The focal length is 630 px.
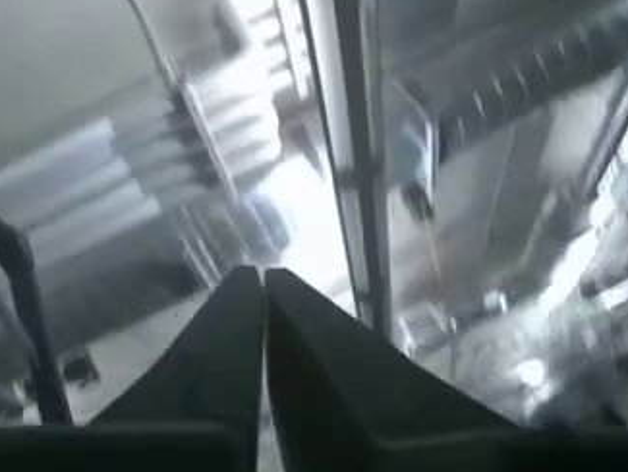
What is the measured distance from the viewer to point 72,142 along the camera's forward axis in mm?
2123

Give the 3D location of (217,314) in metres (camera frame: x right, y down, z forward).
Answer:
(-0.014, 0.011, 0.087)

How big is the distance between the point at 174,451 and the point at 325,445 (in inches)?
1.67

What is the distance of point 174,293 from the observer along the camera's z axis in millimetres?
3000

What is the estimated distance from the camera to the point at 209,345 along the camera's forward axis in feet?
0.251

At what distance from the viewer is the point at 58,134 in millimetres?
2126

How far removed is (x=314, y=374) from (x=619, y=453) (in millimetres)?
42

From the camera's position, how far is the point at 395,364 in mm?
77

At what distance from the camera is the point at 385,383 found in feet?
0.235

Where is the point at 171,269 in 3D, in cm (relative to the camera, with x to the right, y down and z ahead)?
(-66.9, 15.7, 287.5)

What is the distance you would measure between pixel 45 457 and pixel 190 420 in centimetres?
2.6

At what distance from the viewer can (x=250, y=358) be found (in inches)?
2.97

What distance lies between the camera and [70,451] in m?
0.033

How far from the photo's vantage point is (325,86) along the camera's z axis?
5.674 ft

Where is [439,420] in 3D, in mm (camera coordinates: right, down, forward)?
(12, 18, 65)
